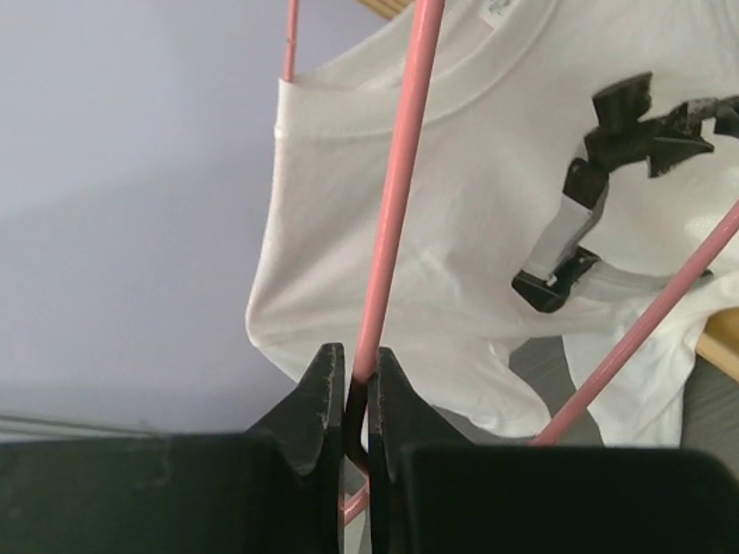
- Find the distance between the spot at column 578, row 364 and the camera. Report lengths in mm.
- 592 millimetres.
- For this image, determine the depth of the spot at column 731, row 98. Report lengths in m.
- 0.353 metres.
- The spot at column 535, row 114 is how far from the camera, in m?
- 0.333 metres.
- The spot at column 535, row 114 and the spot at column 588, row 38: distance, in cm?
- 4.9 centimetres.
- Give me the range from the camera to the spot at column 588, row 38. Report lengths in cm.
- 31.6 centimetres.
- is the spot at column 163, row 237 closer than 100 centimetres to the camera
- Yes.
